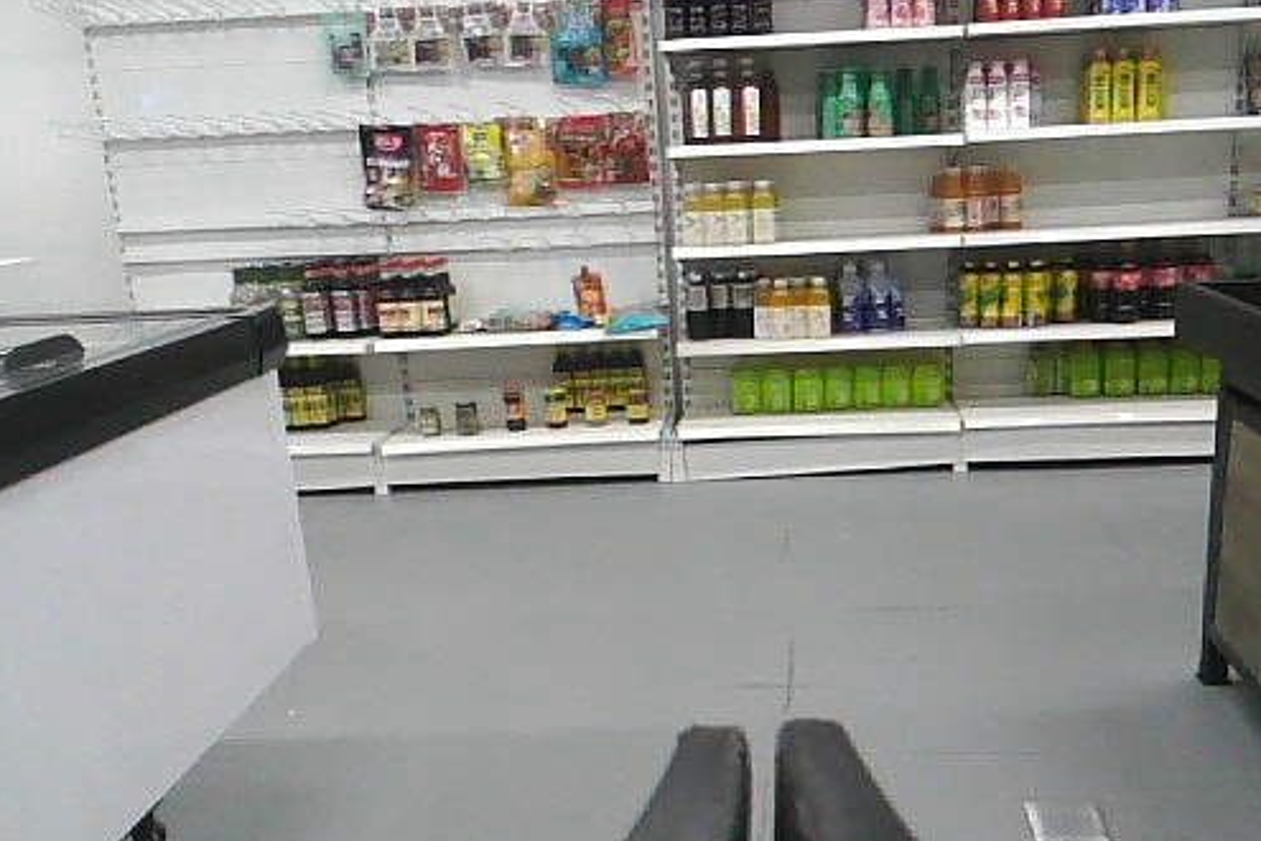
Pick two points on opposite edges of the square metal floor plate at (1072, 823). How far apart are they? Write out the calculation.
Actual span ≈ 11.1 cm
Opposite edges: (1030, 823), (1104, 823)
Span in pixels = 1104 − 1030 = 74 px
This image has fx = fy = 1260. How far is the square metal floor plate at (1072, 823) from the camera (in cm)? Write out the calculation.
Distance = focal length × actual span ÷ span in pixels = 1260 × 11.1 ÷ 74 = 189.0 cm
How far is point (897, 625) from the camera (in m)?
2.710
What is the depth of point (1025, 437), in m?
3.840
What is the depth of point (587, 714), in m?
2.366
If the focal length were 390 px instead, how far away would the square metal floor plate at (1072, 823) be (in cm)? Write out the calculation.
Distance = focal length × actual span ÷ span in pixels = 390 × 11.1 ÷ 74 = 58.5 cm
